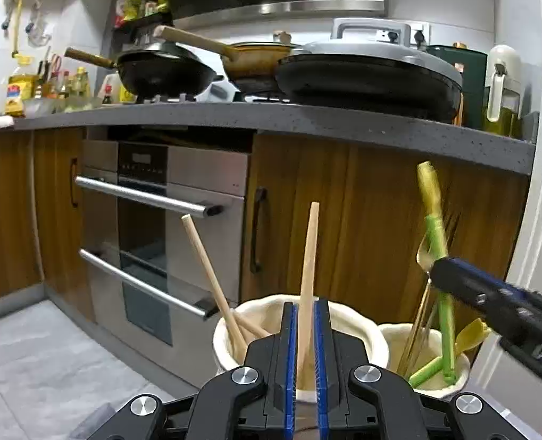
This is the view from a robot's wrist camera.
[INFO] measured depth of the chopstick pot near (x=377, y=339) (centimeters): 14.8
[INFO] point (x=228, y=51) behind the cabinet doors near (x=376, y=220) (depth) (centimeters): 24.5
[INFO] point (x=65, y=136) distance to camera (centimeters): 87.1
[INFO] more distant: point (x=313, y=1) or point (x=434, y=123): point (x=313, y=1)
[INFO] nearer of point (x=106, y=7) and point (x=528, y=37): point (x=528, y=37)
[INFO] point (x=143, y=415) camera distance (centimeters): 6.4
[INFO] Euclidean distance point (x=143, y=415) to the chopstick pot near (x=377, y=339) (centimeters): 11.9
